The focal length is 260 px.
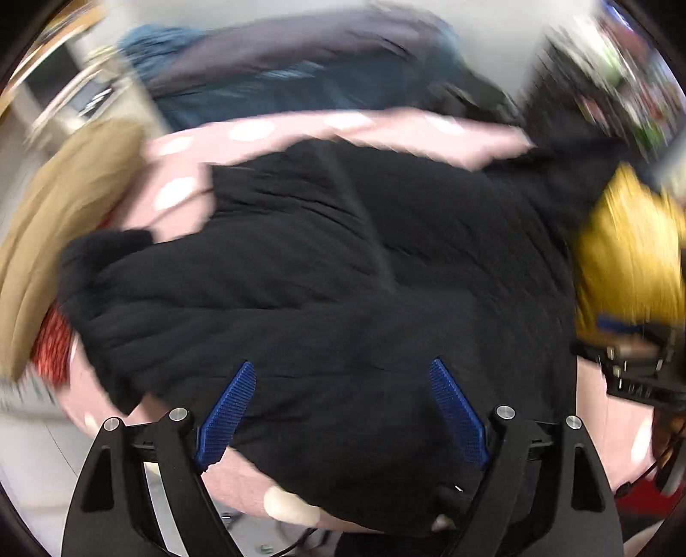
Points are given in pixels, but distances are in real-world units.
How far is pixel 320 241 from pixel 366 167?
10.2 cm

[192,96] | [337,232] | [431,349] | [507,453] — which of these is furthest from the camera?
[192,96]

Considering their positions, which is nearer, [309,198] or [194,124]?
[309,198]

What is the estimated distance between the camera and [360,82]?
2.299ft

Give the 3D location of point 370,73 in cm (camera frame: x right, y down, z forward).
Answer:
(10.1, -70.9, 65.4)

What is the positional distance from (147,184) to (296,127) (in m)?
0.33

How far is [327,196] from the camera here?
266mm

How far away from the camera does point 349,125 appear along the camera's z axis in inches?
15.58

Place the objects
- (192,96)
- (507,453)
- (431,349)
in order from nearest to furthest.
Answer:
1. (507,453)
2. (431,349)
3. (192,96)

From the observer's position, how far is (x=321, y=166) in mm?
276

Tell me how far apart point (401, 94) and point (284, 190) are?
76.0 cm

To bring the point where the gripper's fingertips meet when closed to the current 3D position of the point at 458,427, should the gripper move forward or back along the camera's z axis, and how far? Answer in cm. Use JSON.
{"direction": "back", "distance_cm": 5.5}

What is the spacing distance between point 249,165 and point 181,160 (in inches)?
9.46

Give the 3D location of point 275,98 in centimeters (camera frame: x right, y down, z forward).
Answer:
(-26.6, -76.9, 84.9)

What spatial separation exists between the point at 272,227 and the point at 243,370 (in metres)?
0.17

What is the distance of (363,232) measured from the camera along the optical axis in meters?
0.25

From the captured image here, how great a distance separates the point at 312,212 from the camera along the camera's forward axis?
25.8 cm

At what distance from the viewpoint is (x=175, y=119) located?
1.04 meters

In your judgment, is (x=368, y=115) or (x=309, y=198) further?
(x=368, y=115)

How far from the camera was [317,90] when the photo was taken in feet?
2.53

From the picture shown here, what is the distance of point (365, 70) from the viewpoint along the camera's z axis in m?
0.65

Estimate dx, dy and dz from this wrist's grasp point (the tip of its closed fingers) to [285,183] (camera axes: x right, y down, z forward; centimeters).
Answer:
(-6.5, -15.5, 15.7)

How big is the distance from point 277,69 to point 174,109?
0.75 m

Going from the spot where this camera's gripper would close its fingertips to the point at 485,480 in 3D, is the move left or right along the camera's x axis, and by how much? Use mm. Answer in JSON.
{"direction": "right", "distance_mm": 35}

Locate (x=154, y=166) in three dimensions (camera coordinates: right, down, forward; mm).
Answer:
(-410, -262, 419)

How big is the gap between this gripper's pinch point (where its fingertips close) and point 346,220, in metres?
0.16

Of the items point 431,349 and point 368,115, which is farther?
point 368,115
